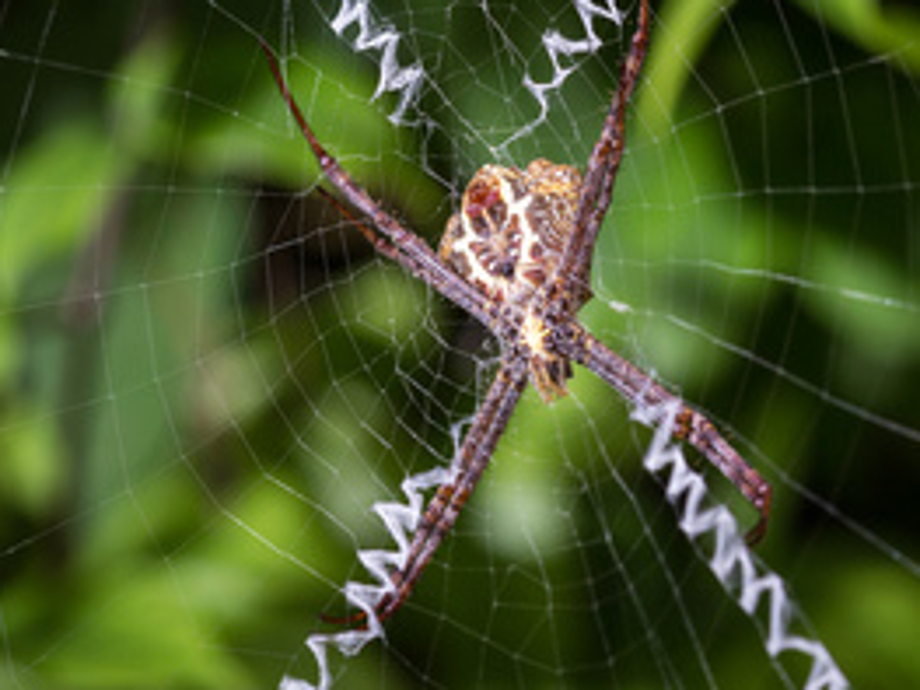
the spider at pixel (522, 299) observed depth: 11 cm.
